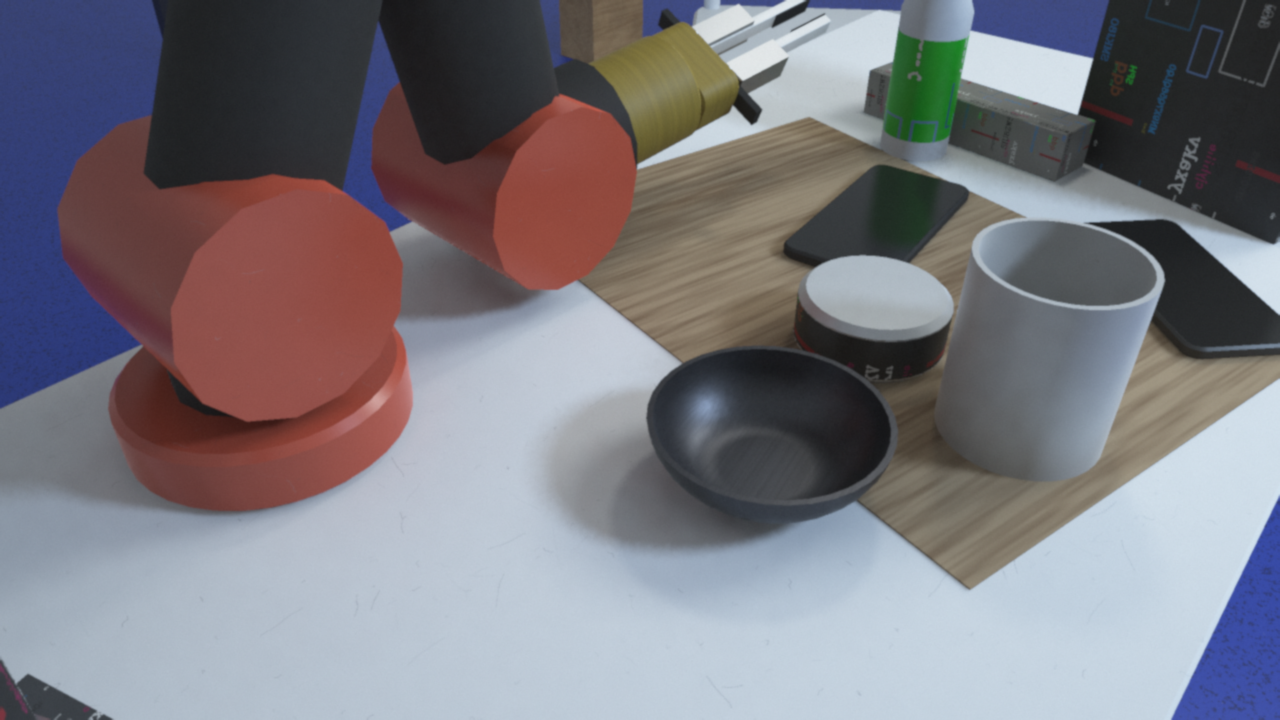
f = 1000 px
- From the camera, how far is the mug located at <1042, 354>?
Options: 0.710 meters | 0.439 meters | 0.271 meters
- 0.439 meters
- what's the real distance the box located at <1004, 127> to the mug located at <1042, 354>
Options: 0.806 meters | 1.727 meters | 0.376 meters
- 0.376 meters
- Which has the lower depth value, the point at <259, 316> or the phone located at <878, 218>?
Options: the point at <259, 316> | the phone located at <878, 218>
- the point at <259, 316>
